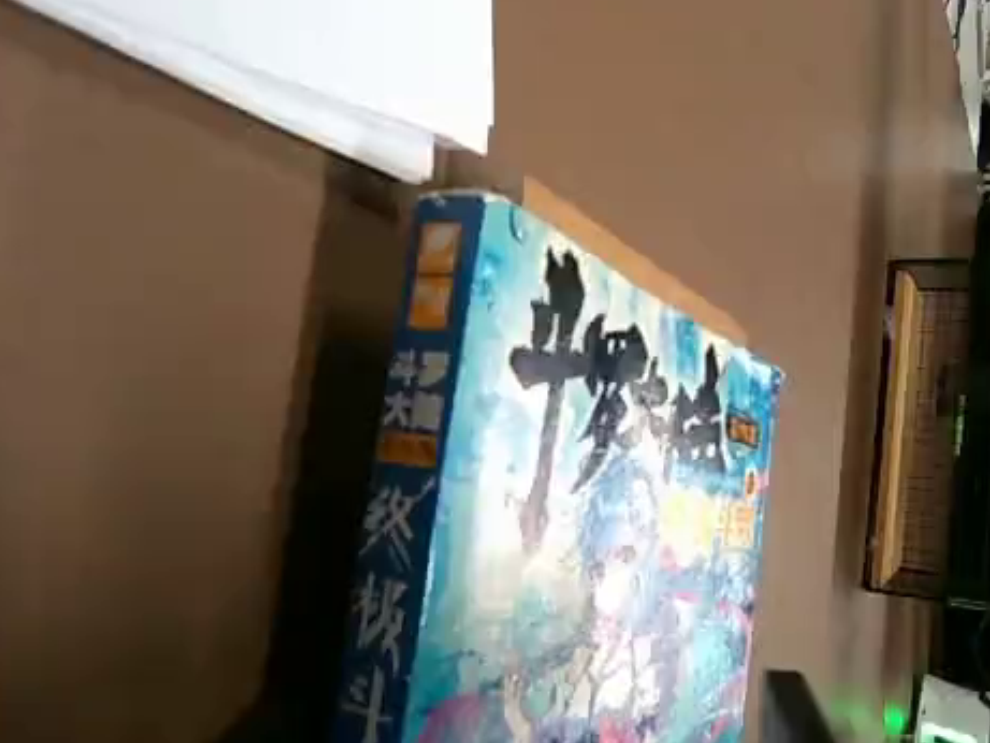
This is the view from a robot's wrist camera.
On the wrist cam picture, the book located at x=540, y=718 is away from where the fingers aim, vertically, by 0.5 cm down.
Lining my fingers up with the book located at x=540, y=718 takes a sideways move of 0.2 cm left.
